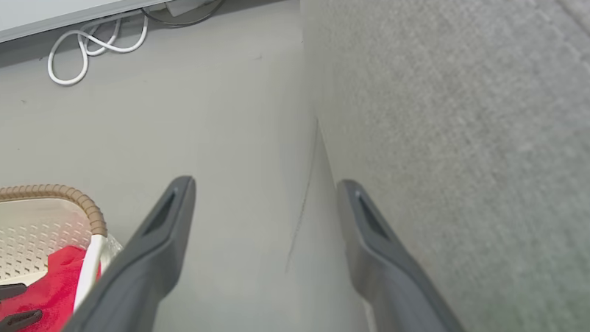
**Taking 300 millimetres as the threshold, is the surface at (441,199) beyond it from the camera? Reply YES or NO.**
NO

**distance camera the surface at (233,235)
Use millimetres. No need to be exact. Write numbers in words.**
four hundred twenty-five millimetres

**Tell me: the surface at (391,168) or the surface at (48,221), which is nearer the camera?**
the surface at (391,168)

**I'd like the distance from the camera to the surface at (203,210). Use millimetres. No need to be exact. Write numbers in words.**
four hundred forty-seven millimetres

**Please tell me the depth of the surface at (266,140) as seen from the camera. Use millimetres. No need to be exact. Write numbers in words.**
four hundred ninety-eight millimetres

